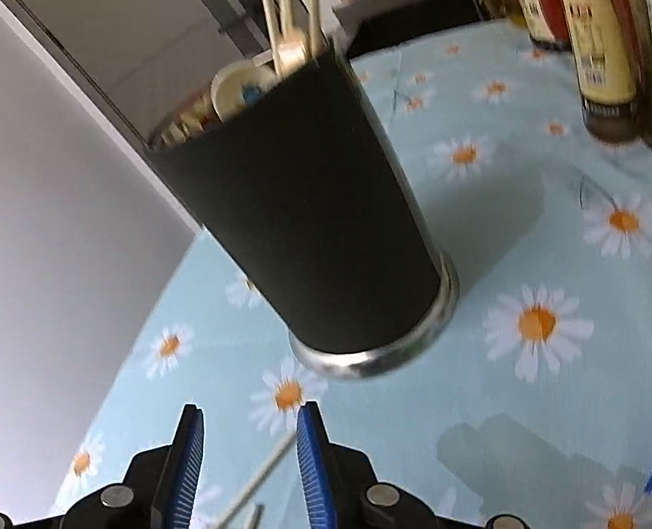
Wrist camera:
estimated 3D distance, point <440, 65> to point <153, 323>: 48.2 cm
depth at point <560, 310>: 20.8 cm
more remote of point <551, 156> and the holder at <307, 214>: point <551, 156>
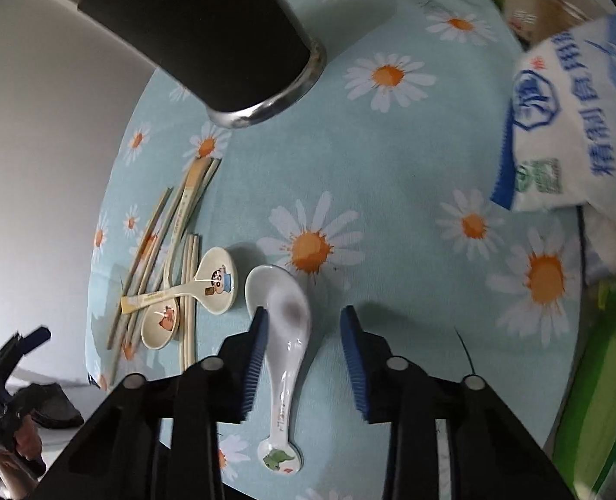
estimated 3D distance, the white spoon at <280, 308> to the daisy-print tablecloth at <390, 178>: 9.2 cm
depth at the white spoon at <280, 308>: 13.4 cm
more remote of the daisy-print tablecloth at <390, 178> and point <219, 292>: point <219, 292>
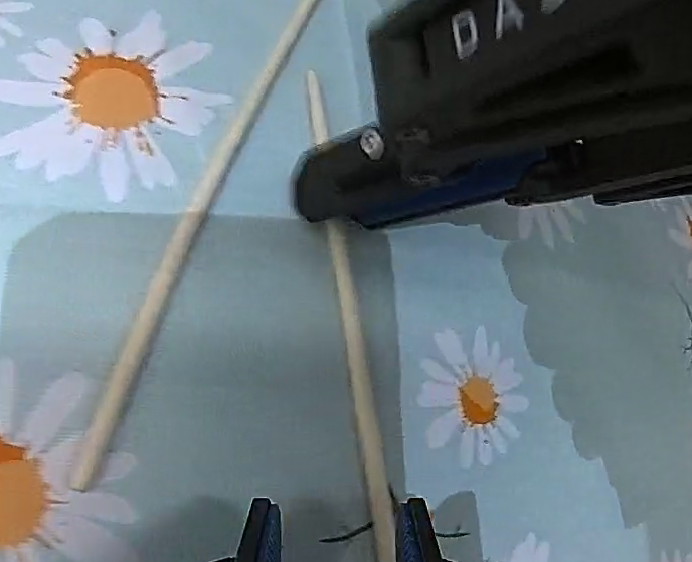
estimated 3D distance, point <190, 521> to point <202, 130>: 10.1 cm
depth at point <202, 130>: 16.3 cm
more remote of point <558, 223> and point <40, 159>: point <558, 223>
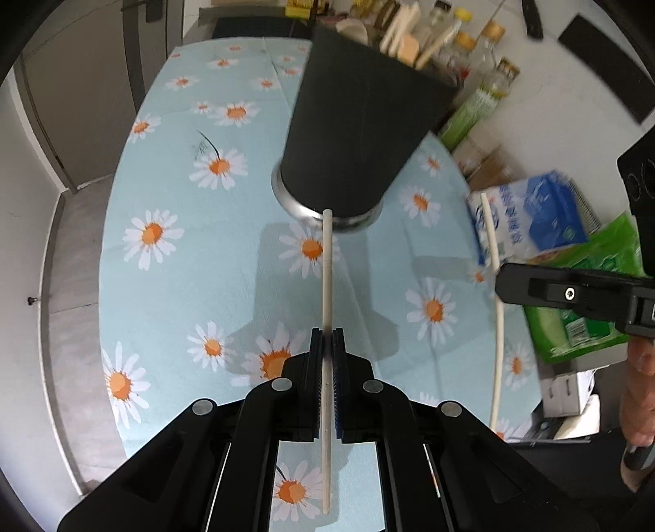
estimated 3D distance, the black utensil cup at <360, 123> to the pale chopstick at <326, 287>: 10.1 cm
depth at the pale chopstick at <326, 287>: 13.3 cm
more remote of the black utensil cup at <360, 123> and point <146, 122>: point <146, 122>
